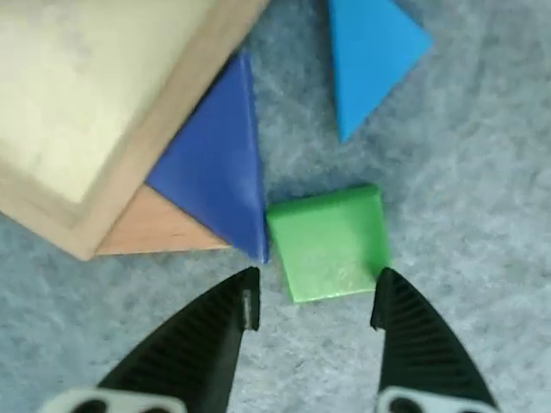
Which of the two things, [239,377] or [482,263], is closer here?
[482,263]

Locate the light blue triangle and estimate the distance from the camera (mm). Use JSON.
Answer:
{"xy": [370, 52], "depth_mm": 97}

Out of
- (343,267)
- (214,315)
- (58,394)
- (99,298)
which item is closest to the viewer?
(214,315)

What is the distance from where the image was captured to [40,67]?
0.363 ft

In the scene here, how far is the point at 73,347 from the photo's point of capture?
0.525 feet

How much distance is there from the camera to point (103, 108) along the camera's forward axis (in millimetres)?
114

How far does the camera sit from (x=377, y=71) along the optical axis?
10.0 centimetres

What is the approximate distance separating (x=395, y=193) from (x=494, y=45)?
48 mm

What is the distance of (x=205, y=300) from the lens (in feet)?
0.344

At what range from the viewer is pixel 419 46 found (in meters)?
0.096

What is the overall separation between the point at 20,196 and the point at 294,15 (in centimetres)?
10.0

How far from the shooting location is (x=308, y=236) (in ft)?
0.394

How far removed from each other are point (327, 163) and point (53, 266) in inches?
4.20

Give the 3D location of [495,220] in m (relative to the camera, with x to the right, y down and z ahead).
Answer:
(0.067, 0.004, 0.124)

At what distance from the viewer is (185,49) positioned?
102mm

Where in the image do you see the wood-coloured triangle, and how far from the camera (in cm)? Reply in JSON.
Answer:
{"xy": [159, 231], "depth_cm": 12.3}

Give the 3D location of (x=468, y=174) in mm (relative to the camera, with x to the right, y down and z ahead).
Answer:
(56, -10, 118)

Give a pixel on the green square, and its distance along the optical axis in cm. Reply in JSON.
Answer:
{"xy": [331, 243], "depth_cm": 12.1}

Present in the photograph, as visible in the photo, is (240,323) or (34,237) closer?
(240,323)

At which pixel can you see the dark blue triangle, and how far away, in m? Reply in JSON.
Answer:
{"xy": [216, 168], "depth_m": 0.113}

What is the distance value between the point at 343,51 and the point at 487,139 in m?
0.051
